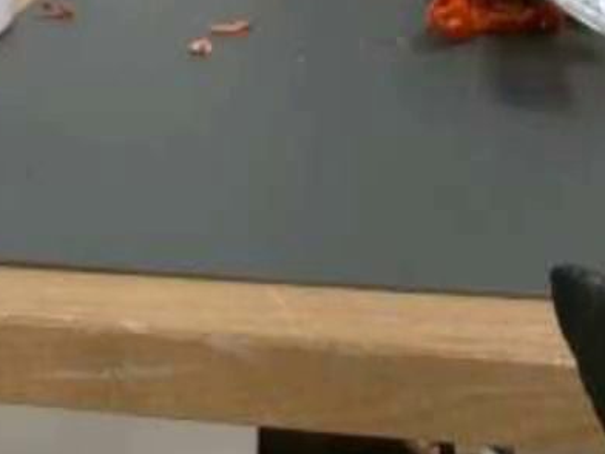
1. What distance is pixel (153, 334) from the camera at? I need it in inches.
8 inches
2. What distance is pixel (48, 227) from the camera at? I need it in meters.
0.26 meters
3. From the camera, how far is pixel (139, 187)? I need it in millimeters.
285 millimeters
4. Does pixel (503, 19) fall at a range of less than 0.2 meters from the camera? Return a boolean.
False
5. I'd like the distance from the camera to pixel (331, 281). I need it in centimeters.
24 centimeters
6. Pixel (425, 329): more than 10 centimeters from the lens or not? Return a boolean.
True
